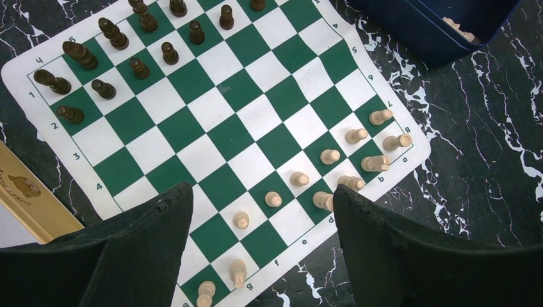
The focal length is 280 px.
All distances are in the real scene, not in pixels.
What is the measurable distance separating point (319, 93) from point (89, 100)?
241 mm

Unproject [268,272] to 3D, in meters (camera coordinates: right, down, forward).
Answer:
(0.002, 0.121, 0.289)

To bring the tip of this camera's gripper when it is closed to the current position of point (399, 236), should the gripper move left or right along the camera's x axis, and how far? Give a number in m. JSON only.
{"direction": "right", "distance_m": 0.040}

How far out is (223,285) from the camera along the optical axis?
28.2cm

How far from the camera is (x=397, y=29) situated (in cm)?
30.9

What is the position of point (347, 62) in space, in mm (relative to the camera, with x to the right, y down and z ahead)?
(92, -107, 315)

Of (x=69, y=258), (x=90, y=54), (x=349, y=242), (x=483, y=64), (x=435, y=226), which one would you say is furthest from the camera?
(x=483, y=64)

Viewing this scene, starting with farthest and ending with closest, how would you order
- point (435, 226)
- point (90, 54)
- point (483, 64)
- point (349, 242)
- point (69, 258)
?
point (483, 64), point (435, 226), point (90, 54), point (349, 242), point (69, 258)

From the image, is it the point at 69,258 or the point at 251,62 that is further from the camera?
the point at 251,62

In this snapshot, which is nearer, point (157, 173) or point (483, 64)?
point (157, 173)

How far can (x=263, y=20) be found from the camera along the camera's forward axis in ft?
1.003

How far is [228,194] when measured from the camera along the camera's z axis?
0.945ft

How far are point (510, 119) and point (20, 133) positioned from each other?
1.809ft

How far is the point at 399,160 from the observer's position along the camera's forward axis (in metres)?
0.317

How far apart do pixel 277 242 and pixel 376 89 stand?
0.205 m

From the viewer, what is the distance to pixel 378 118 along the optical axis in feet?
0.995

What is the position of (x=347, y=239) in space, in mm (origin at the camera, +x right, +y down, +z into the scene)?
(36, 37, 122)

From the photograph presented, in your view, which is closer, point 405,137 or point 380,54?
point 405,137

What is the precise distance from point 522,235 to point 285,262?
29.5cm

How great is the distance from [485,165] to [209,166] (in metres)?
0.329

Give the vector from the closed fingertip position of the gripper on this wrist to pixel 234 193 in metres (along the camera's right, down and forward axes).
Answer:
(-0.031, 0.021, 0.140)

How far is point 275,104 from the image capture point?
301 mm

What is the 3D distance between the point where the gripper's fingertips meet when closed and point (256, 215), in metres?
0.148

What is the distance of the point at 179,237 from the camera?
12.6 centimetres

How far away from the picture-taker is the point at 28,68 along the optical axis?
0.271 metres

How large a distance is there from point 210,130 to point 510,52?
0.389m

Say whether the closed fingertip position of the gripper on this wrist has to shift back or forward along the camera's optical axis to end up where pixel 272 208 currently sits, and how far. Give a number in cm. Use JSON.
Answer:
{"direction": "forward", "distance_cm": 14.4}
